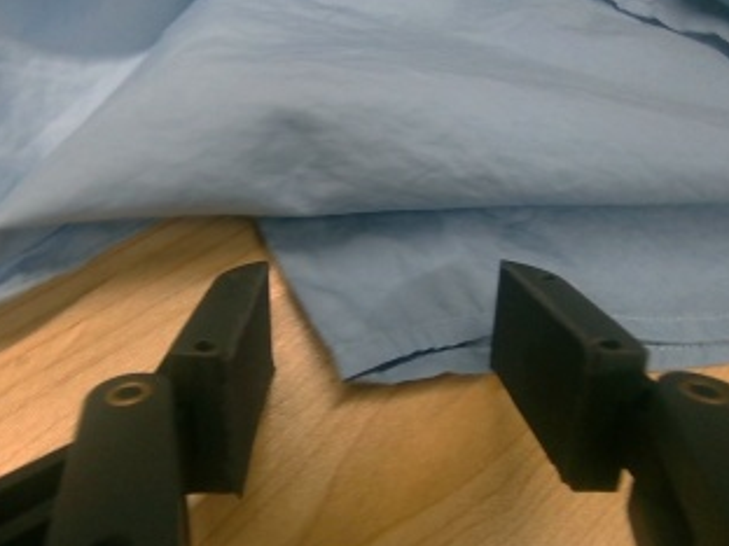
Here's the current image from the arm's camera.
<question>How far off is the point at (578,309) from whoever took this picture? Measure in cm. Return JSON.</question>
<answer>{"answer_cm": 7.7}</answer>
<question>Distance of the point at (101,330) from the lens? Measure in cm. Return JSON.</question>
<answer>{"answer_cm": 10.5}</answer>
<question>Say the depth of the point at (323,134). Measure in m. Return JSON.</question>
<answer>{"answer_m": 0.097}</answer>
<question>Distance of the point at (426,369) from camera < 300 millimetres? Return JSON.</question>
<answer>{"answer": true}</answer>
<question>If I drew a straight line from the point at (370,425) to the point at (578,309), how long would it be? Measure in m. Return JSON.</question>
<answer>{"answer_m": 0.050}</answer>
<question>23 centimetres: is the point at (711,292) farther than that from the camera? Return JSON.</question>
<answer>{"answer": false}</answer>
